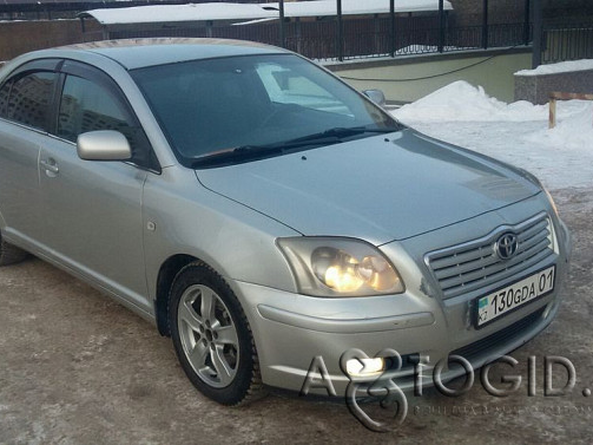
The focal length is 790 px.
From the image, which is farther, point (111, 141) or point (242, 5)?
point (242, 5)

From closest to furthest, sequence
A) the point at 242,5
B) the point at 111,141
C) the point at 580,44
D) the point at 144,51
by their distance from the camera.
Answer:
the point at 111,141
the point at 144,51
the point at 580,44
the point at 242,5

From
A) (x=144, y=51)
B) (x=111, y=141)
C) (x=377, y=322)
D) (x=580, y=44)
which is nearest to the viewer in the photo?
(x=377, y=322)

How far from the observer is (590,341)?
13.8ft

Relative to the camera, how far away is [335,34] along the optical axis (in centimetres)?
2124

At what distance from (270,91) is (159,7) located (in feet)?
68.0

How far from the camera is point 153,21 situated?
21486mm

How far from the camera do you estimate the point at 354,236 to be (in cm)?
321

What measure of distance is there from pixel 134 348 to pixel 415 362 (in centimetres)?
176

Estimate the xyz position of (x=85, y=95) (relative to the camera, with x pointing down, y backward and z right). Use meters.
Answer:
(-0.73, -4.53, -1.22)

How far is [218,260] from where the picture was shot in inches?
133

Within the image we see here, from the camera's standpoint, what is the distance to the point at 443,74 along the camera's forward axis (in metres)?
20.5

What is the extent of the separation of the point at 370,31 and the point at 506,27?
3.90m

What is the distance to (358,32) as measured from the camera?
22.3 metres

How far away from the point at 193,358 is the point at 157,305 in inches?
13.7

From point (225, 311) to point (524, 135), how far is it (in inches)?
305

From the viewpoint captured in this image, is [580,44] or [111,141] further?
[580,44]

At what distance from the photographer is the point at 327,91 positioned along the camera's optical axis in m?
4.94

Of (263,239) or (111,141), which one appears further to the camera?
(111,141)

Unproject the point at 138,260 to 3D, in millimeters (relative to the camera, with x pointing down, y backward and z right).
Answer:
(190, -3973, -797)

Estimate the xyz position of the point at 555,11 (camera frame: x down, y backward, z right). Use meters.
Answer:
(-5.98, -22.76, 7.35)

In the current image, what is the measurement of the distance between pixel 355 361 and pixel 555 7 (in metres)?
21.9

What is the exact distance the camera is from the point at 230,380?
355 cm
